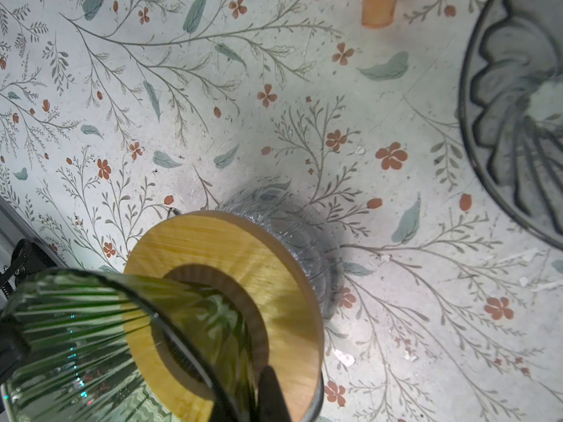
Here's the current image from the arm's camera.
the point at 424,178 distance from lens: 187 millimetres
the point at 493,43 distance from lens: 105 millimetres
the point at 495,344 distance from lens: 188 millimetres
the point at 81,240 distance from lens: 294 millimetres
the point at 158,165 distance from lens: 248 millimetres
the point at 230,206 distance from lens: 231 millimetres
